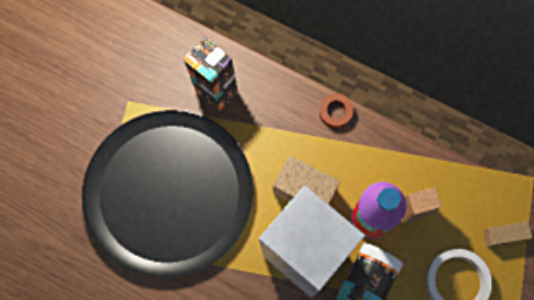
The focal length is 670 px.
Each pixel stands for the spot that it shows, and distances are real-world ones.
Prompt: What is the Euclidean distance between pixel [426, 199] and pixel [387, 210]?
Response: about 11 cm

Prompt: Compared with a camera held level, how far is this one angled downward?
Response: about 75°

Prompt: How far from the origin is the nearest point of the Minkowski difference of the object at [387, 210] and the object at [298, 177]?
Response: about 4 cm

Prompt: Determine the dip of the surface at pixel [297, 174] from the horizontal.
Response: about 0°

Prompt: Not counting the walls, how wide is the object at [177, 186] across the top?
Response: about 27 cm

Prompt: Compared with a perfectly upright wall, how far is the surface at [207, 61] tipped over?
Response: about 90°

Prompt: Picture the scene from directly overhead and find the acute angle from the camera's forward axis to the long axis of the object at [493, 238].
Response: about 85°

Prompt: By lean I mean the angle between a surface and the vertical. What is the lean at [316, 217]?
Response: about 90°

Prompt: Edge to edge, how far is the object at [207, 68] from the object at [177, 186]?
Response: about 2 cm

